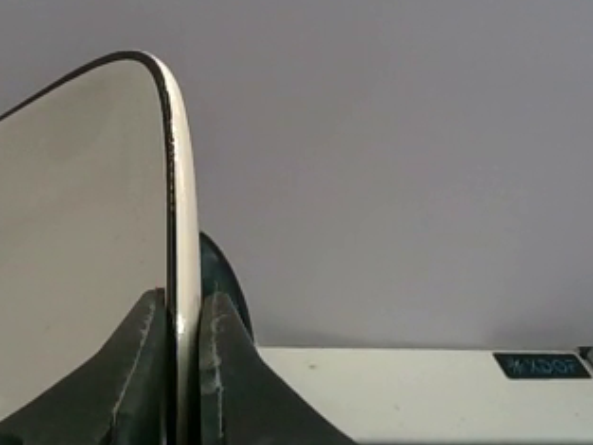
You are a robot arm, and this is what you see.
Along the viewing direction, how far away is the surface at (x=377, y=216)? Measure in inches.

24.3in

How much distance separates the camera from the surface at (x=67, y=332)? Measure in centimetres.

22.4cm

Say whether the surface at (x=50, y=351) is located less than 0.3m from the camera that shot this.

yes

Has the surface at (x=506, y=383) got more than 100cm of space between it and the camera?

no

